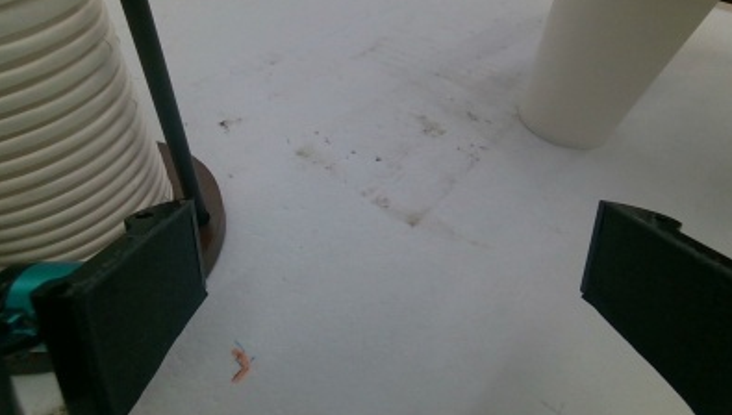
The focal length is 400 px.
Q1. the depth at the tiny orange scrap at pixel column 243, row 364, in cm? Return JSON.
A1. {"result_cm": 13.2}

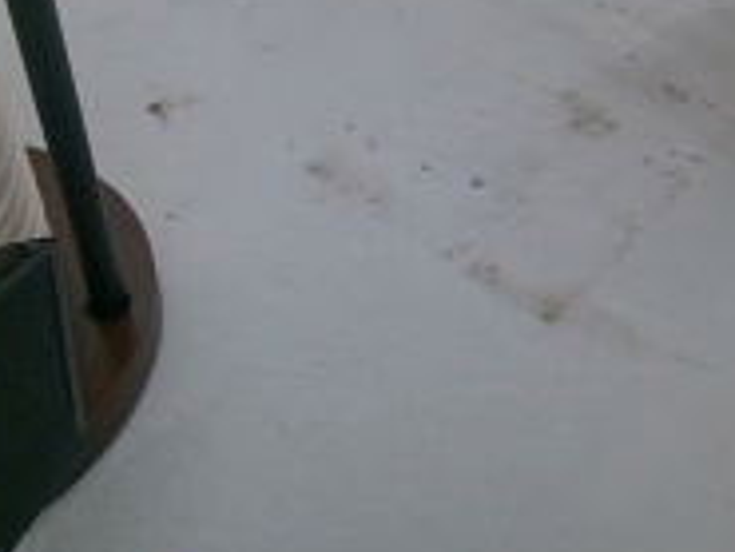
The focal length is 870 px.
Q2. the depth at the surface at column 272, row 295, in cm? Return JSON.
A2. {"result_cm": 18.7}

